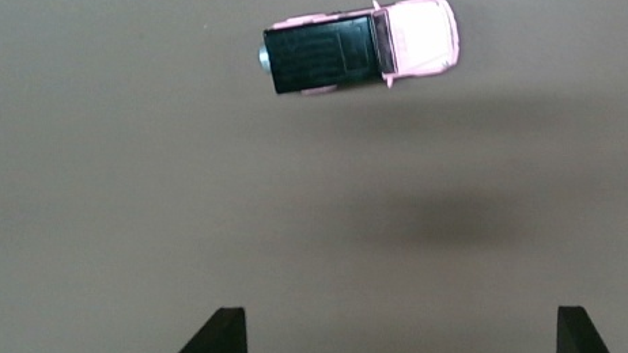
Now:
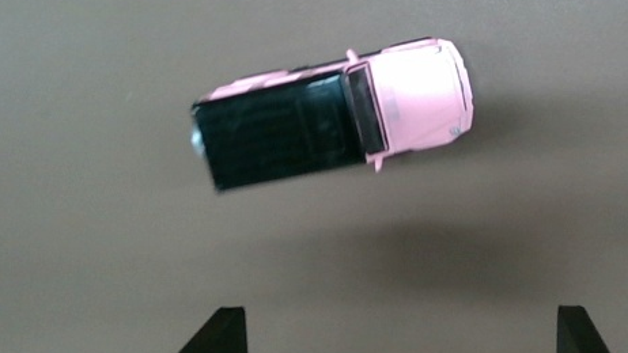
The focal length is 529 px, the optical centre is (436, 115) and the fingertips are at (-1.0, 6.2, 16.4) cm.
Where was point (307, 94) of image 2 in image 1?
[345, 28]
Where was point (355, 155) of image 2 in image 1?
[375, 73]
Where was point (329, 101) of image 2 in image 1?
[360, 34]
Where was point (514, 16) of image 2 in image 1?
out of view
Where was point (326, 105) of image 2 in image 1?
[358, 37]
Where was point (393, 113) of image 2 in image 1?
[402, 47]
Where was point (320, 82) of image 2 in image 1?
[353, 21]
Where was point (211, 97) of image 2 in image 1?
[274, 27]
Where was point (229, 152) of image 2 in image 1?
[288, 66]
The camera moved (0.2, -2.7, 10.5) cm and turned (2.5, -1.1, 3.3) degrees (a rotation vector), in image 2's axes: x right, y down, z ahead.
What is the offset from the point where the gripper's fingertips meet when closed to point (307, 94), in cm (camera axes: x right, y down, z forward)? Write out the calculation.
In image 1: (345, 28)
Lens distortion: small
Corrected for the turn = (345, 28) rotated by (-2.5, 1.1, -3.3) degrees = (352, 57)
Parallax in x = 352 − 307 = 45 px
Pixels from centre = 352 − 436 = -84 px
Depth = (focal length × move right − pixels from centre × move ahead) / parallax = (529 × 0.2 − (-84) × 10.5) / 45 = (105.8 − (-882)) / 45 = 987.8 / 45 = 22.0 cm
Right of the camera = (x − centre x) × depth / focal length = (307 − 436) × 22.0 / 529 = -5.4 cm
Down from the camera = (y − centre y) × depth / focal length = (94 − 115) × 22.0 / 529 = -0.9 cm
From the fingertips = (right, down, depth) − fingertips = (-5.4, -0.9, 22.0) − (-1.0, 6.2, 16.4) = (-4.4, -7.1, 5.6) cm
Is that point where the fingertips would close? no
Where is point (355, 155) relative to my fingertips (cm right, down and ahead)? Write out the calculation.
In image 1: (375, 73)
Lens distortion: small
Corrected for the turn = (375, 73) rotated by (-2.5, 1.1, -3.3) degrees = (384, 99)
Parallax in y = 99 − 155 = -56 px
Pixels from centre = 99 − 115 = -16 px
Depth = (focal length × move down − pixels from centre × move ahead) / parallax = (529 × (-2.7) − (-16) × 10.5) / (-56) = (-1428.3 − (-168)) / (-56) = -1260.3 / (-56) = 22.5 cm
Right of the camera = (x − centre x) × depth / focal length = (355 − 436) × 22.5 / 529 = -3.4 cm
Down from the camera = (y − centre y) × depth / focal length = (155 − 115) × 22.5 / 529 = 1.7 cm
From the fingertips = (right, down, depth) − fingertips = (-3.4, 1.7, 22.5) − (-1.0, 6.2, 16.4) = (-2.4, -4.5, 6.1) cm
Is that point where the fingertips would close? no
